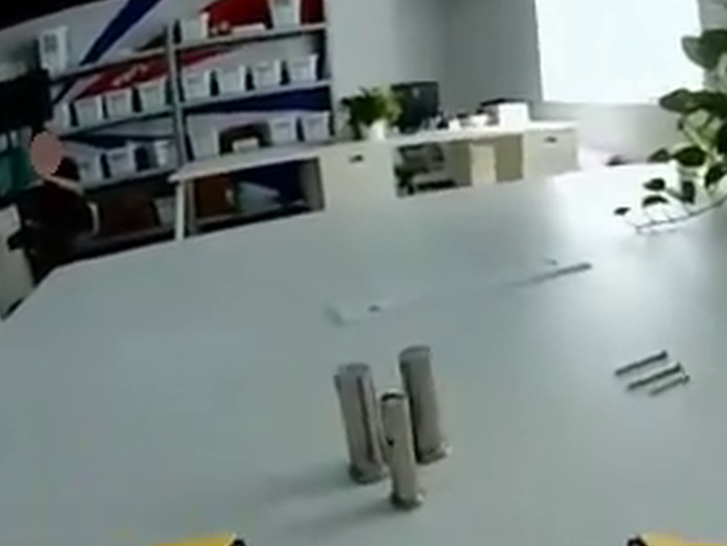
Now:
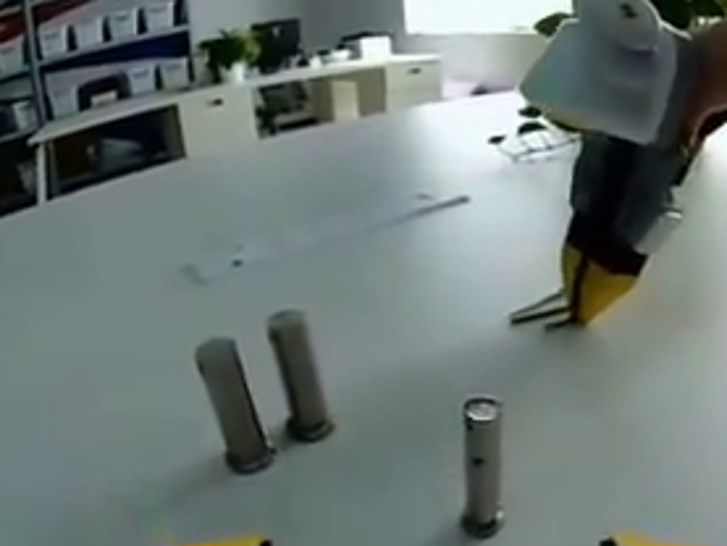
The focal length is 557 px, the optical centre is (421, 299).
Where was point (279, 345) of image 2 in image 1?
[407, 374]
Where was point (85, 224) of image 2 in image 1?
[221, 264]
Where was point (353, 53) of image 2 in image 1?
[491, 119]
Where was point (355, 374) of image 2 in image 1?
[471, 411]
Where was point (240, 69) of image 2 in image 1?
[380, 128]
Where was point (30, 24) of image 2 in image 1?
[173, 67]
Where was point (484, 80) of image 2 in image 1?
[618, 150]
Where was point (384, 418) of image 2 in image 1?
[492, 449]
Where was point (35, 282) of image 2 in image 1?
[179, 307]
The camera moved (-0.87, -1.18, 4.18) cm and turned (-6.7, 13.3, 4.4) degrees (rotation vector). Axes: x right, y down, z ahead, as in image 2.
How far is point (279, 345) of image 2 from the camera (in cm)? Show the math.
Match in image 1: (407, 374)
Lens distortion: small
Corrected for the turn = (407, 374) rotated by (6.7, -13.3, -4.4) degrees = (279, 315)
Shift in y = 315 - 345 = -30 px
Pixels from centre = 315 - 299 = 16 px
Depth = (focal length · move down - pixels from centre · move ahead) / shift = (557 · (-1.18) - 16 · 4.18) / (-30) = (-657.26 - 66.88) / (-30) = -724.14 / (-30) = 24.1 cm
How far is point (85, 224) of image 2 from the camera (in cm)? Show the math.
Match in image 1: (221, 264)
Lens distortion: too large to triangulate
Estimated depth ≈ 65.1 cm
